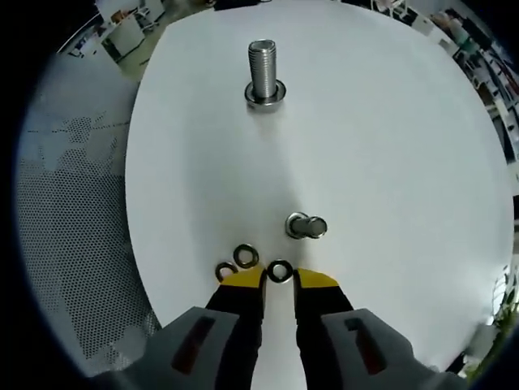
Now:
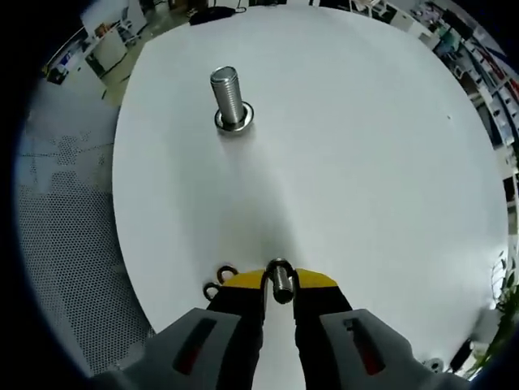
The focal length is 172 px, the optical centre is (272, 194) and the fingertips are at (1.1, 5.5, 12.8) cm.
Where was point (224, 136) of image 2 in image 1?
[252, 111]
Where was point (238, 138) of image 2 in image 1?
[267, 115]
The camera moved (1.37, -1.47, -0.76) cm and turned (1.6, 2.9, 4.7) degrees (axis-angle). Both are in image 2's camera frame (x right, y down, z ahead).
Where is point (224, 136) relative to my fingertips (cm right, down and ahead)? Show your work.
In image 1: (252, 111)
Lens distortion: too large to triangulate
Estimated depth ≈ 15.4 cm
Right of the camera ≈ -4.6 cm
Down from the camera ≈ -5.6 cm
Offset = (right, down, depth) - fingertips = (-4.6, -5.6, 15.4) - (1.1, 5.5, 12.8) = (-5.7, -11.1, 2.6) cm
Between the fingers? no
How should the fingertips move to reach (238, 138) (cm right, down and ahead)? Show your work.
In image 1: (267, 115)
Lens distortion: too large to triangulate
Estimated depth ≈ 15.5 cm
Right of the camera ≈ -3.2 cm
Down from the camera ≈ -5.3 cm
Offset = (right, down, depth) - fingertips = (-3.2, -5.3, 15.5) - (1.1, 5.5, 12.8) = (-4.3, -10.8, 2.7) cm
Between the fingers? no
